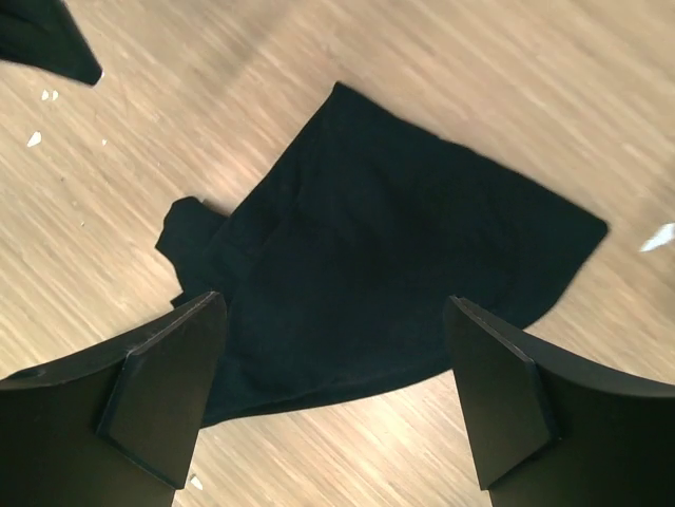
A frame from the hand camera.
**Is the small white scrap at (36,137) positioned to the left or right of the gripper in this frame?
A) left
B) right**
A)

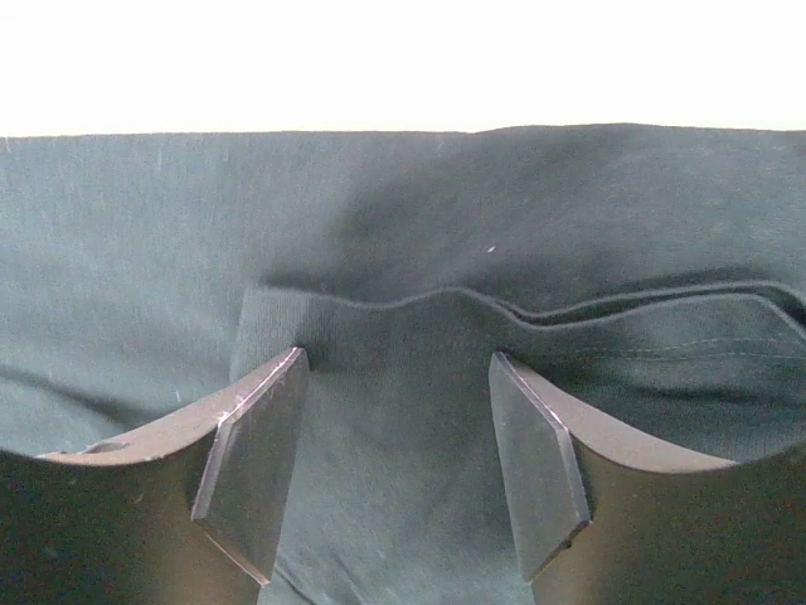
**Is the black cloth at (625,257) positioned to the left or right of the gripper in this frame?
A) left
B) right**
B)

